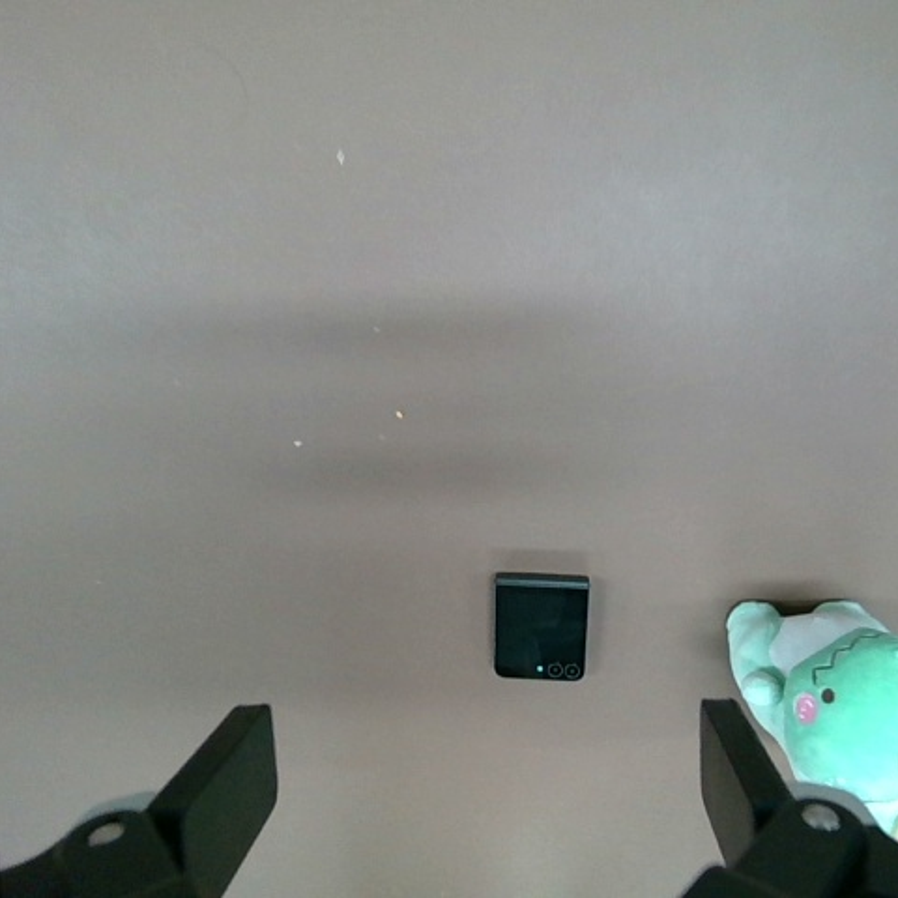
Am I, at my fingertips, closer than 0.1 m to the green plush toy? (yes/no)
Answer:
no
